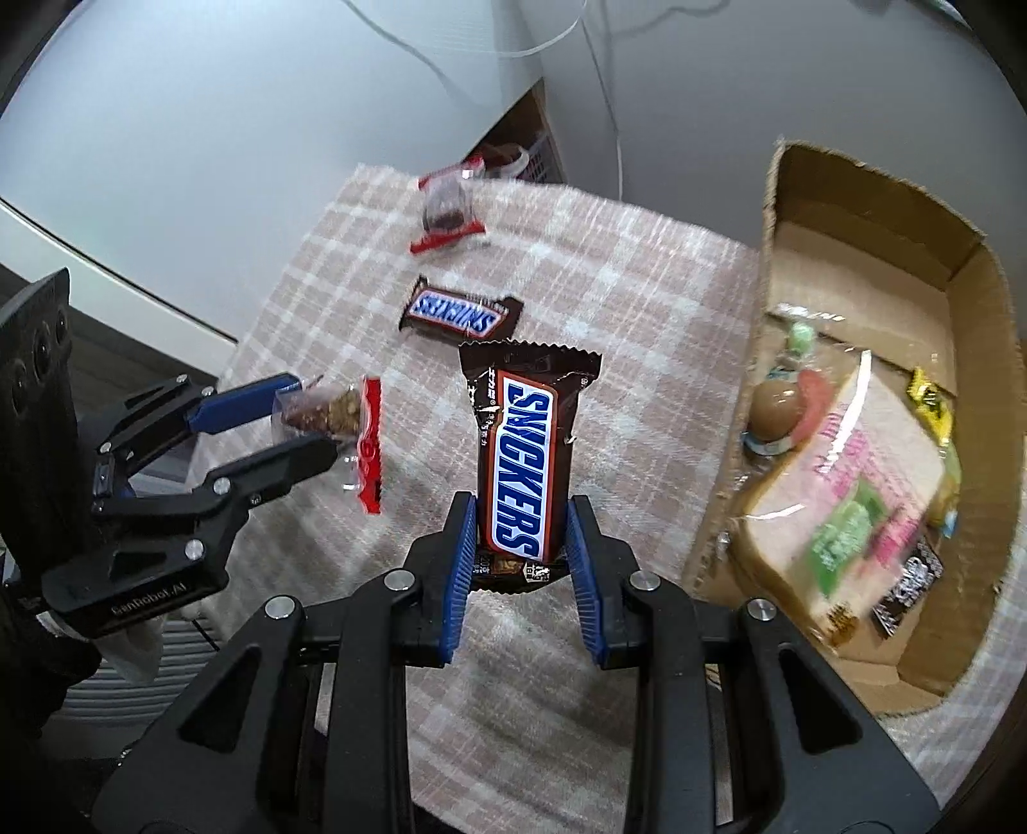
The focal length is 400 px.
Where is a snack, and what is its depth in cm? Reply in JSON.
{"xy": [454, 317], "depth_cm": 22.0}
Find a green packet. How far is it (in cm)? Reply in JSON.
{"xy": [839, 539], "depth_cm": 9.9}
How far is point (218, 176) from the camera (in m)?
0.236
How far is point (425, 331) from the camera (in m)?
0.248
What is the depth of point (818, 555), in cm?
9.8
